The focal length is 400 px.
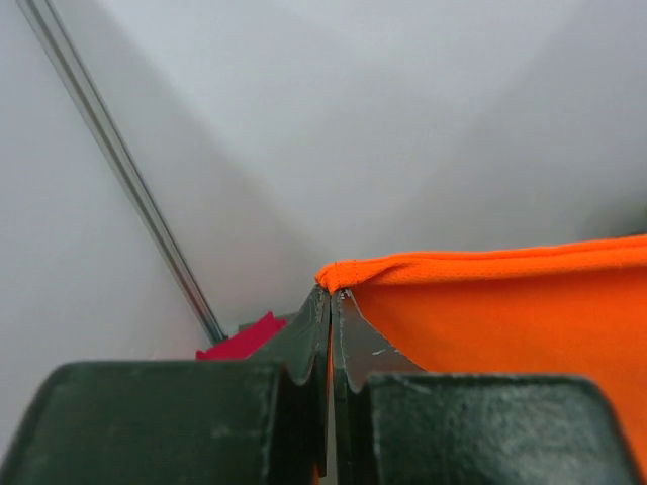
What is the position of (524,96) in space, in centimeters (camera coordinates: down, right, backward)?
(-27.2, 36.2, -72.4)

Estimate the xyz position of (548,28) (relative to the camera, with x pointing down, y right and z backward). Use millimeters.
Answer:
(-363, 372, -660)

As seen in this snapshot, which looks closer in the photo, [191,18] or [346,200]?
[191,18]

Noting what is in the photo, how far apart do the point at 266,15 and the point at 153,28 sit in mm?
171

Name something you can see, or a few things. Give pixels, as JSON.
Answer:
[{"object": "orange hem", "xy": [485, 303]}]

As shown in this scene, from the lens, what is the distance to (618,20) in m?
0.668

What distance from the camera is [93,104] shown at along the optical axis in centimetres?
62.0

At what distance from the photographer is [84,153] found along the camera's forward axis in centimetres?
59.2

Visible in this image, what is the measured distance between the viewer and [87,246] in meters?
0.552

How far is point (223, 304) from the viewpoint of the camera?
3.029 feet

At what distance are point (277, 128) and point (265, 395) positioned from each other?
70.5cm

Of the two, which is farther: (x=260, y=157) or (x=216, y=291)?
(x=216, y=291)

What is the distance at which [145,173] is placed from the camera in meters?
0.715

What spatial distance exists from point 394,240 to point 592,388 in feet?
2.811

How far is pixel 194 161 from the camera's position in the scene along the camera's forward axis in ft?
2.344

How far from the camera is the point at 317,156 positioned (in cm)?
74.0
